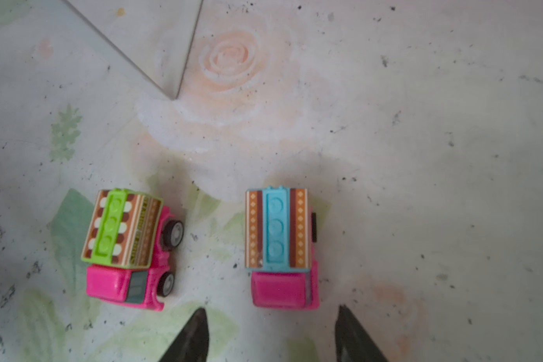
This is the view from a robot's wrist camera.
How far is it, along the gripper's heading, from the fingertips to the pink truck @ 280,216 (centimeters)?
Around 1.9 centimeters
